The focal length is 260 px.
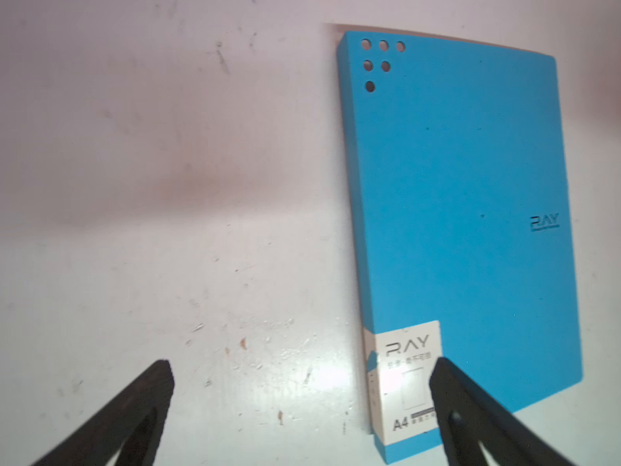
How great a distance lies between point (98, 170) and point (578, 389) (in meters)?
0.486

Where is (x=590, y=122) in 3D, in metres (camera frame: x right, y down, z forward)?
(0.301, -0.112, 0.297)

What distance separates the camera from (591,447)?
1.001ft

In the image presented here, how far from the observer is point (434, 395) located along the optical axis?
0.314ft

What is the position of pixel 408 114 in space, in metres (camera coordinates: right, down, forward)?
(0.076, -0.087, 0.209)

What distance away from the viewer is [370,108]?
0.198 metres

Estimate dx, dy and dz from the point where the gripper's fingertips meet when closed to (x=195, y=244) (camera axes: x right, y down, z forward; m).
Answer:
(-0.076, -0.042, 0.087)

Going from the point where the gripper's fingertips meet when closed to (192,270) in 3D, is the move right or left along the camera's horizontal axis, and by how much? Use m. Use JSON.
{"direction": "left", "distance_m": 0.078}

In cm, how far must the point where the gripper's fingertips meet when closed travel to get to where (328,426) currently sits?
15.4

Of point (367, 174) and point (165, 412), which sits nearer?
point (165, 412)

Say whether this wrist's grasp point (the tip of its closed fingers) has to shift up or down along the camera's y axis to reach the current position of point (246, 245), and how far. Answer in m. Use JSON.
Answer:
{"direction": "up", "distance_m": 0.041}

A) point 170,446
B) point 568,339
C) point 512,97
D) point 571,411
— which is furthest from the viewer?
point 571,411

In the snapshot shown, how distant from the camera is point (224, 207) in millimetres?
187

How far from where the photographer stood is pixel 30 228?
153 mm

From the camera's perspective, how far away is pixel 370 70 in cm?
19.8

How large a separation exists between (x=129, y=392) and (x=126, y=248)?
124 mm

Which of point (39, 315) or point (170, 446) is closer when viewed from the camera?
point (39, 315)

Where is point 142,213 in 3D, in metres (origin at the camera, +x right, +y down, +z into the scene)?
(-0.115, -0.012, 0.171)

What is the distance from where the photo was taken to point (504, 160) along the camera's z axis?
24.2 centimetres

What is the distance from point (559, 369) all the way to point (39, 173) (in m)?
0.448

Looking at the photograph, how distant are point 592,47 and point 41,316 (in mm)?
550

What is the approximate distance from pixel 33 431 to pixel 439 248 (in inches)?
11.98

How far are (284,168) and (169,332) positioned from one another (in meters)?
0.138

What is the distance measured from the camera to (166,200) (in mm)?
176

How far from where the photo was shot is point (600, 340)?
1.002 feet

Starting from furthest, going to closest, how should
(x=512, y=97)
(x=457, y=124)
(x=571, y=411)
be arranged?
1. (x=571, y=411)
2. (x=512, y=97)
3. (x=457, y=124)

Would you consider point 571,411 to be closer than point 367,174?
No
